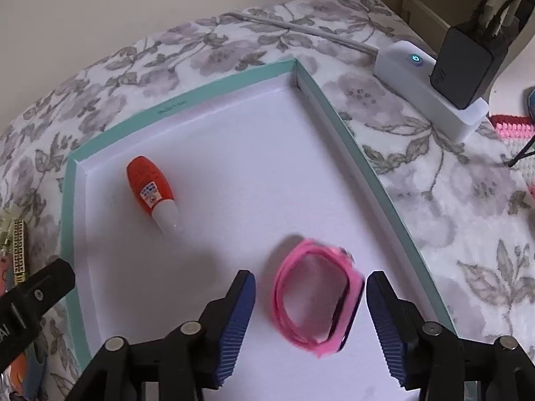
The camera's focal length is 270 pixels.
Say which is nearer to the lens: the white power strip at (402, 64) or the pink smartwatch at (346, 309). the pink smartwatch
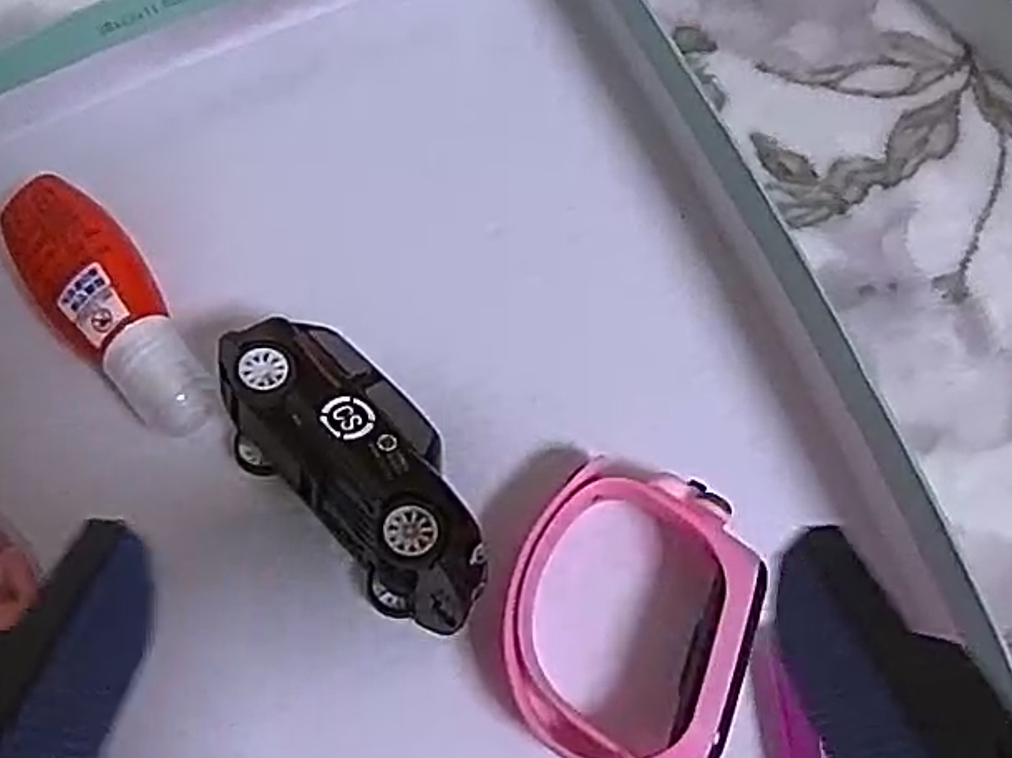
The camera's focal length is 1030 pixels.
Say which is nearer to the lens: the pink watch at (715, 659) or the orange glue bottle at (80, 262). the pink watch
